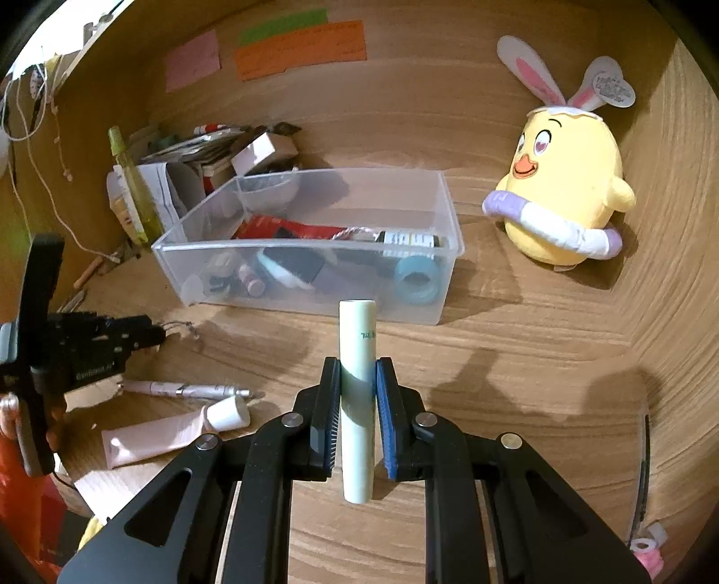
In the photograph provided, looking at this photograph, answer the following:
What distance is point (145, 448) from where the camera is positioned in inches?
5.16

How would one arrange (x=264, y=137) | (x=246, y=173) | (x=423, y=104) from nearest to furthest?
(x=423, y=104), (x=264, y=137), (x=246, y=173)

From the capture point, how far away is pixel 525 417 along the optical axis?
0.487 ft

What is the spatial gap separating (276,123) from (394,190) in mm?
232

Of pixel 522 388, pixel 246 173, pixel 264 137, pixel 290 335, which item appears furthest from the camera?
pixel 246 173

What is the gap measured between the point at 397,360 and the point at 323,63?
0.382 meters

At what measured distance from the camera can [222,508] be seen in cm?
5.0

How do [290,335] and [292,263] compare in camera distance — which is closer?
[292,263]

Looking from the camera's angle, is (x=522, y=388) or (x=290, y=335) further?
(x=290, y=335)

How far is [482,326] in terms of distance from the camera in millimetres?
209

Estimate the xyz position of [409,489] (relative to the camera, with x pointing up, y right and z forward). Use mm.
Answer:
(-108, 31, 128)

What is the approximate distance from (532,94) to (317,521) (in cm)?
46.9

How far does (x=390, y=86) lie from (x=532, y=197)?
0.761 feet

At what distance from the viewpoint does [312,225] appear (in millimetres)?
328

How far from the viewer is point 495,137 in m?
0.289

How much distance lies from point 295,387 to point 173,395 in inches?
3.92

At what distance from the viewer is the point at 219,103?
34.3 cm

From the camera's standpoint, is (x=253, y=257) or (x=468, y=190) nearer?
(x=253, y=257)

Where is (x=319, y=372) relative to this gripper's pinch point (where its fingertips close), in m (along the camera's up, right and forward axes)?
(-0.016, -0.027, 0.064)

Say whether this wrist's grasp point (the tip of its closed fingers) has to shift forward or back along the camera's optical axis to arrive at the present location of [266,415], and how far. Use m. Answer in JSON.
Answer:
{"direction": "forward", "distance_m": 0.039}

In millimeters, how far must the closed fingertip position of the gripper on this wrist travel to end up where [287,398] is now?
76

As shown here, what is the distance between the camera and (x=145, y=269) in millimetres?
327

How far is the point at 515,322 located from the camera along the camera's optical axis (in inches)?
8.20

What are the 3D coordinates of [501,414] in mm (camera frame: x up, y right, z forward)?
(-77, 97, 154)

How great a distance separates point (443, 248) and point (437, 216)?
0.128 metres

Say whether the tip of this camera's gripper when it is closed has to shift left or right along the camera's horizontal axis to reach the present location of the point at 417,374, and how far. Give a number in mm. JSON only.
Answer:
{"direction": "right", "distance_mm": 42}

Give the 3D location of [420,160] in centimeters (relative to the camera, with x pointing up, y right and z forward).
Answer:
(19.3, 9.2, 34.7)
